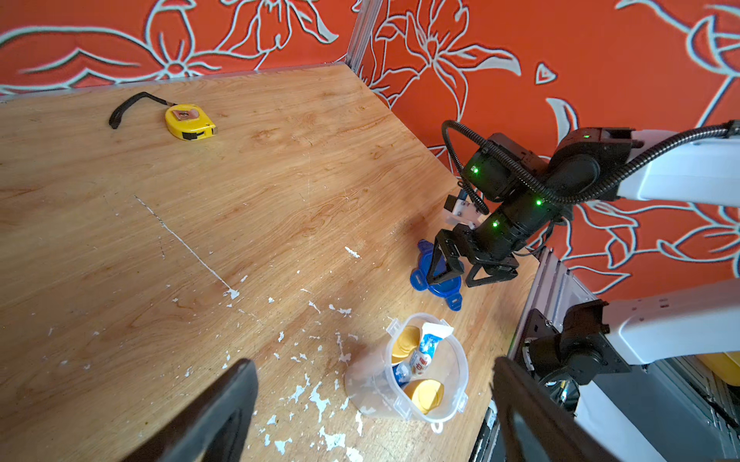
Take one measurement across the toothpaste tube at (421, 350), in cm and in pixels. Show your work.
True span ≈ 4.9 cm
Opposite edges: (410, 366), (440, 324)
Span in pixels = √((440 - 410)² + (366 - 324)²) = 52 px
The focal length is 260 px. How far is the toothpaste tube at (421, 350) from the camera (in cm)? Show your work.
Depth = focal length · true span / span in pixels = 260 · 4.9 / 52 = 24.5 cm
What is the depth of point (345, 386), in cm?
31.1
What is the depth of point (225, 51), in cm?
51.0
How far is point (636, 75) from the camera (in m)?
0.457
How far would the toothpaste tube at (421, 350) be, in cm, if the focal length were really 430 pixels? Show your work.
Depth = focal length · true span / span in pixels = 430 · 4.9 / 52 = 40.5 cm
